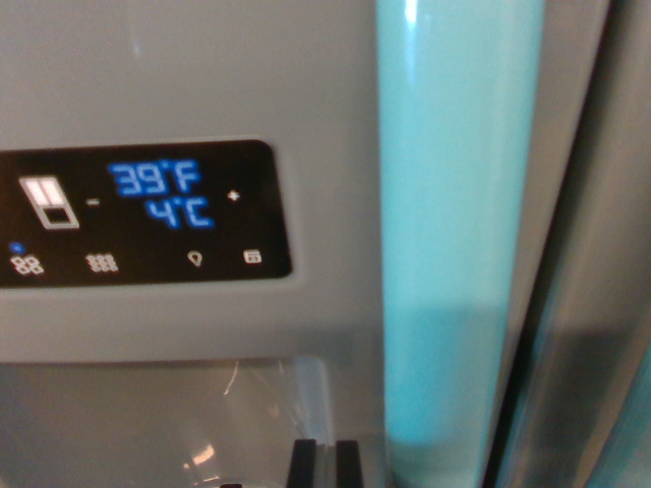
the surface at x=70, y=150 depth estimate - 122 mm
measured depth of the surface at x=144, y=226 - 132 mm
the surface at x=148, y=284 z distance from camera - 142 mm
distance from camera to the surface at x=97, y=116 - 117 mm
